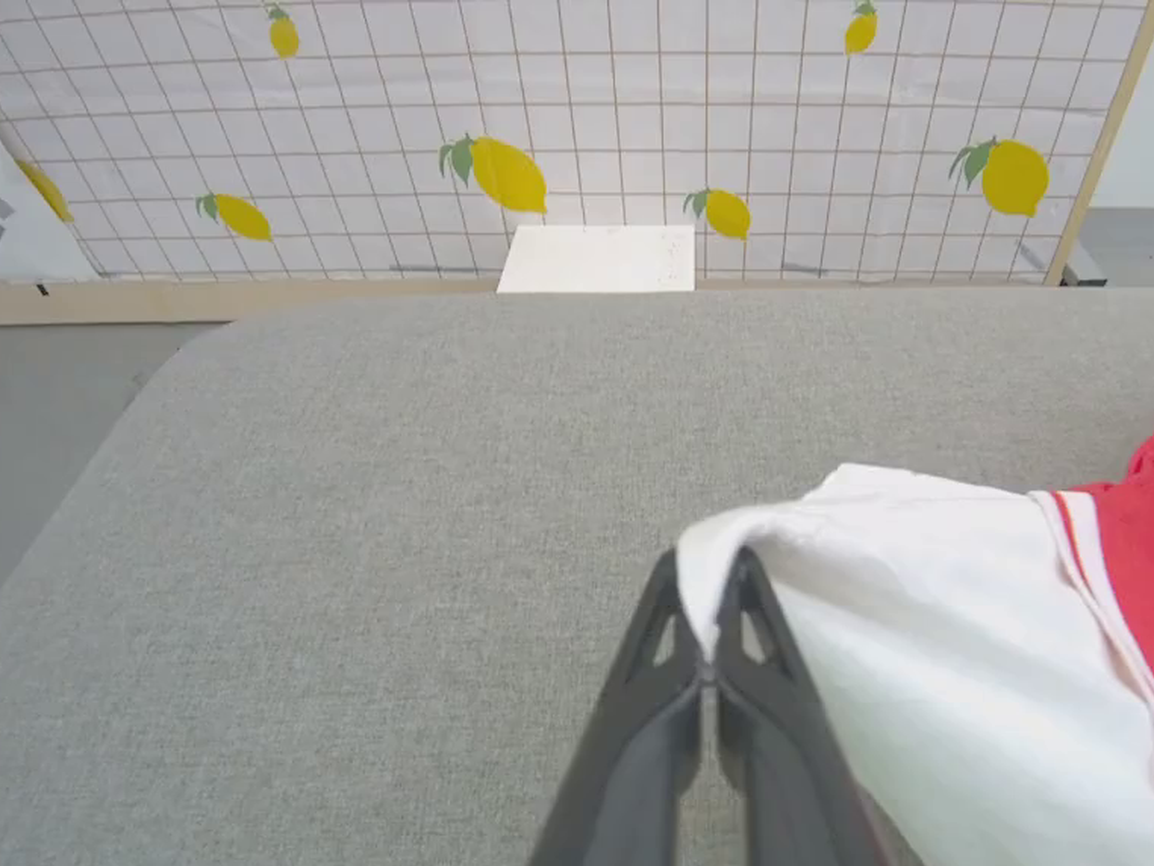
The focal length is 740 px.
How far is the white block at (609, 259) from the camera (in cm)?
88.6
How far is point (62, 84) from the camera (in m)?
0.792
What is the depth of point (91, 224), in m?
0.926
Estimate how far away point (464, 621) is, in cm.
28.4
